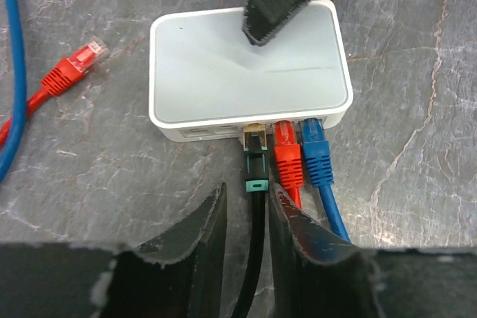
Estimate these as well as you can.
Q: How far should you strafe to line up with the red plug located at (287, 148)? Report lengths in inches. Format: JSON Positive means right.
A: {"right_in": 0.8}
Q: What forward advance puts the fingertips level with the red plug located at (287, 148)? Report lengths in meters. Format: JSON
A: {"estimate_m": 0.015}
